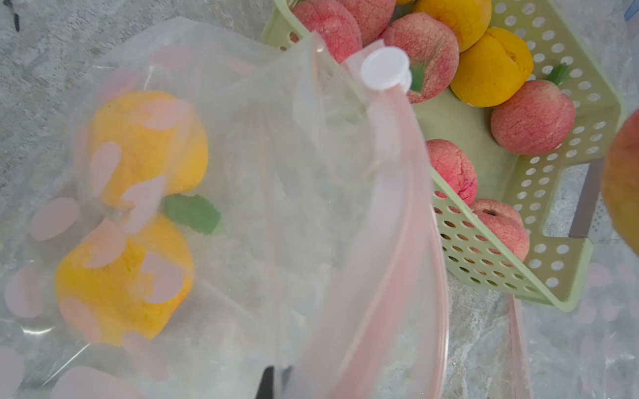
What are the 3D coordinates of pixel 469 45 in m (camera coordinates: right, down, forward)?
(0.129, -0.127, 0.305)

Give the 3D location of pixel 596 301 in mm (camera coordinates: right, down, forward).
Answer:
(319, 111, 427)

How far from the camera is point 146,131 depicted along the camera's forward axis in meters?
0.163

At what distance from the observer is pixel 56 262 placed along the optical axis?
176 millimetres

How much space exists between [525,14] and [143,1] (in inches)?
12.69

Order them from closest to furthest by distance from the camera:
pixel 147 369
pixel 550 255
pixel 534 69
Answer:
pixel 147 369 → pixel 550 255 → pixel 534 69

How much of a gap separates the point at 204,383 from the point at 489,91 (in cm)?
32.5

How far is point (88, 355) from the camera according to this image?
0.585ft

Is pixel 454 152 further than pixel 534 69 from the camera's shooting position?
No

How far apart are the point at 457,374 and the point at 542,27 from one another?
30.1 centimetres

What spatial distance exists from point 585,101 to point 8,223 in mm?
472

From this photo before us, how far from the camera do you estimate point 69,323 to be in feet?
0.564

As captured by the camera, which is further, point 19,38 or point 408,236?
point 19,38

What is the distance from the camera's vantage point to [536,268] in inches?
11.60

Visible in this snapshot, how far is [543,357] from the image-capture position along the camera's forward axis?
14.57 inches

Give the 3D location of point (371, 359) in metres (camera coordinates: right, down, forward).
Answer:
(0.010, 0.030, 0.068)

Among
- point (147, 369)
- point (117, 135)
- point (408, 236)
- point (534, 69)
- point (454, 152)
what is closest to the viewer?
point (408, 236)

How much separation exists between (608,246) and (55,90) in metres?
0.594

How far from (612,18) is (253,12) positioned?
22.61 inches

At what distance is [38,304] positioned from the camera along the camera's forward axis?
0.170 metres

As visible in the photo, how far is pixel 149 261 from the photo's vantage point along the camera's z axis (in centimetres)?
16.5

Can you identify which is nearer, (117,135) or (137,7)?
(117,135)

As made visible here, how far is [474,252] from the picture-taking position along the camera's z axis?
0.262 metres
